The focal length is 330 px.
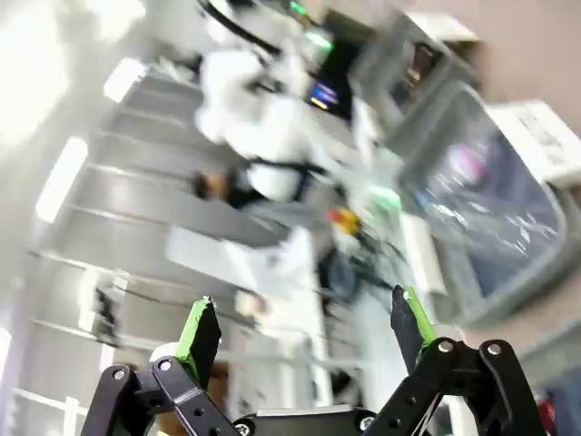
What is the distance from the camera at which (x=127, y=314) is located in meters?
2.388

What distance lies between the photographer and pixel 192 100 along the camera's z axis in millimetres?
4269

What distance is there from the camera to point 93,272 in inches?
94.52

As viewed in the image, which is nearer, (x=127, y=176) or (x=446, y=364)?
(x=446, y=364)

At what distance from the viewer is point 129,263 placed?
2.599 metres

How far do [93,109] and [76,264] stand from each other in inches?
61.35

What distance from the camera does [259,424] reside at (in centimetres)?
8.2

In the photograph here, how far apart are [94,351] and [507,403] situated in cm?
269.4

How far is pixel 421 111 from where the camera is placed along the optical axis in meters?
0.506

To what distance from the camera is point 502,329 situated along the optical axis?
1.228ft

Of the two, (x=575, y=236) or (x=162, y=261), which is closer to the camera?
(x=575, y=236)

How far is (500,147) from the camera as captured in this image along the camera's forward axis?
0.420 meters

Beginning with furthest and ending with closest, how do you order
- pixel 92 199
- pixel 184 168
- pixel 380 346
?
1. pixel 184 168
2. pixel 92 199
3. pixel 380 346

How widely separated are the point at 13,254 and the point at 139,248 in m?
1.158

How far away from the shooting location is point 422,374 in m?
0.084

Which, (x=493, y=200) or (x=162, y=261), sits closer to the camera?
(x=493, y=200)

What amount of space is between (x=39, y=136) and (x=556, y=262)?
2787 millimetres

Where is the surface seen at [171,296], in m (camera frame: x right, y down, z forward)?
(-1.012, 0.610, 2.633)

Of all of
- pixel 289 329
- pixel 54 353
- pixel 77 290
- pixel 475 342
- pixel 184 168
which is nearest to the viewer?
pixel 475 342

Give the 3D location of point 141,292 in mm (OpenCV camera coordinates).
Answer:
(-1245, 570, 2527)

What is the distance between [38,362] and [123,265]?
1126 millimetres

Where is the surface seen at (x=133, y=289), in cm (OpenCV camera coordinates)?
(-130.5, 54.0, 251.1)

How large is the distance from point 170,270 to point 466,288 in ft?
8.808
